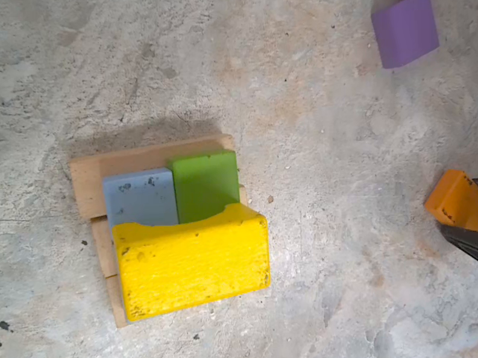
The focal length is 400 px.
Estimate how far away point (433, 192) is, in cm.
26.2
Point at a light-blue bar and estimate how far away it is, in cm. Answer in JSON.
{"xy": [141, 200], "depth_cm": 17.0}
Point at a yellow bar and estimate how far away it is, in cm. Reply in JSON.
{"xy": [192, 263], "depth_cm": 15.1}
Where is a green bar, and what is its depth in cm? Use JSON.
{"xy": [206, 189], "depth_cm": 18.0}
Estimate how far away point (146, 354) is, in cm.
21.5
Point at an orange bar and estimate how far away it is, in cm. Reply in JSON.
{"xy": [460, 205], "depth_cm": 25.8}
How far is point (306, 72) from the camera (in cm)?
22.0
